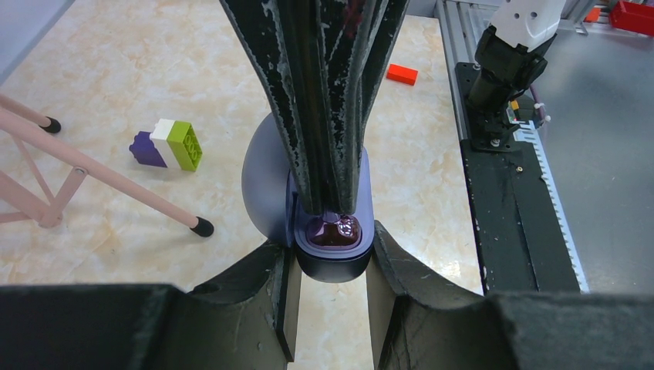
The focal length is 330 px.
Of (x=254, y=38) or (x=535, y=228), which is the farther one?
(x=535, y=228)

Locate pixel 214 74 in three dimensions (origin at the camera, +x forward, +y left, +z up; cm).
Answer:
(54.9, 19.5, 18.3)

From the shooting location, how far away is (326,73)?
2.74 inches

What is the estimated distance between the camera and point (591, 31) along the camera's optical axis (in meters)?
0.70

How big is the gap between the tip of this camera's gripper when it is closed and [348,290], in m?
0.26

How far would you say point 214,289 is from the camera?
0.07 metres

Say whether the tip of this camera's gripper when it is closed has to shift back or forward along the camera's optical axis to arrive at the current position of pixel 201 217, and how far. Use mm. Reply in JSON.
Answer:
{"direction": "forward", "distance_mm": 240}

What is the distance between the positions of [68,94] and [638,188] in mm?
870

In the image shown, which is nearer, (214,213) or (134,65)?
(214,213)

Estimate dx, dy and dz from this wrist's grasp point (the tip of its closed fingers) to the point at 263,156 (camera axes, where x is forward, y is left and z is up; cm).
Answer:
(-4.2, 2.2, 2.9)

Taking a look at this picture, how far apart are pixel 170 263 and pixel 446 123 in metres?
0.44

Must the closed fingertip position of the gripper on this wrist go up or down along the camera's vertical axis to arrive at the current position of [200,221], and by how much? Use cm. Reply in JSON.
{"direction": "down", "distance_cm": 2.3}

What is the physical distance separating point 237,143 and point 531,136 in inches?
18.08

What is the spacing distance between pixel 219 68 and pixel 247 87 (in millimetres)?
67

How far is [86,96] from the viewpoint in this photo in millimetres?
503

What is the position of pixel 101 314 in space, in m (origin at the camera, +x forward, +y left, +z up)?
(0.032, 0.023, -0.013)

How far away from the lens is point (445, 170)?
48.4cm

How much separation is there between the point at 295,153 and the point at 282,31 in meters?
0.03

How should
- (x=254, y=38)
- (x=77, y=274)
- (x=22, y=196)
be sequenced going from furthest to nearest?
(x=77, y=274), (x=22, y=196), (x=254, y=38)

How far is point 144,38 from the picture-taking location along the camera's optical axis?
22.95 inches

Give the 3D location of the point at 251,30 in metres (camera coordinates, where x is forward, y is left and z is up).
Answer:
(0.067, 0.017, 0.031)

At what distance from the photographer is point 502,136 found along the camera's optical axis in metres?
0.50

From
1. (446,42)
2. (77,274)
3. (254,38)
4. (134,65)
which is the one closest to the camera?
(254,38)

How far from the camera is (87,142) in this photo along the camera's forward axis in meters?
0.46

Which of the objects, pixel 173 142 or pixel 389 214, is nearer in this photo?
pixel 173 142

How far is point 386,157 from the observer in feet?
1.60

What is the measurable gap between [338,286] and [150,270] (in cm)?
21.4
